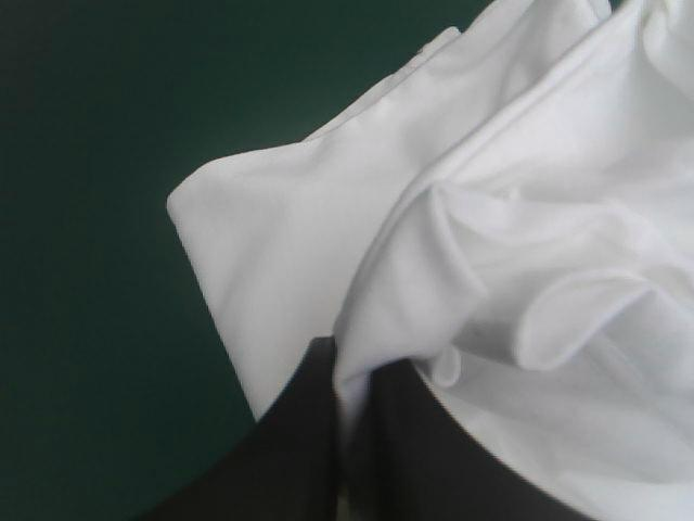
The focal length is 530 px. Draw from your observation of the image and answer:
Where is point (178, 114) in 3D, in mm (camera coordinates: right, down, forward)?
(-81, -59, 261)

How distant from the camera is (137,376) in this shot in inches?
9.46

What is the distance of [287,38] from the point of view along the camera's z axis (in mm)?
250

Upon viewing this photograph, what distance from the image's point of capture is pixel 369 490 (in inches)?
4.04

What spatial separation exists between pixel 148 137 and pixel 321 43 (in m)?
0.096

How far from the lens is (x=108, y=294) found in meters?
0.254

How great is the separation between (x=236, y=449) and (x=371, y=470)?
36 millimetres

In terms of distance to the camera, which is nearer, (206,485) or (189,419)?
(206,485)

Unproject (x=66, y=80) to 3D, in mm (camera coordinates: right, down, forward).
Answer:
(-149, -82, 288)

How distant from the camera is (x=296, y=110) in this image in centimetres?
24.1

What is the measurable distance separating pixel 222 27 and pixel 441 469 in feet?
0.801

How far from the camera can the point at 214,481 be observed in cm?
6.7

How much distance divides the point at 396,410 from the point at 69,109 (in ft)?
0.876

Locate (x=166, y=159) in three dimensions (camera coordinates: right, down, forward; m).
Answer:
(-0.086, -0.037, 0.258)

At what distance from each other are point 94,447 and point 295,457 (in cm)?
20.7

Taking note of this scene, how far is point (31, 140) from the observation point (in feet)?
0.943

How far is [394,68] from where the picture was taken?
0.757 feet

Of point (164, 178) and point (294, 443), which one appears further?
point (164, 178)

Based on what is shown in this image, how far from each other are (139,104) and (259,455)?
236 millimetres

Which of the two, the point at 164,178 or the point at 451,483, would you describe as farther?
the point at 164,178

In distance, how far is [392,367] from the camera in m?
0.101
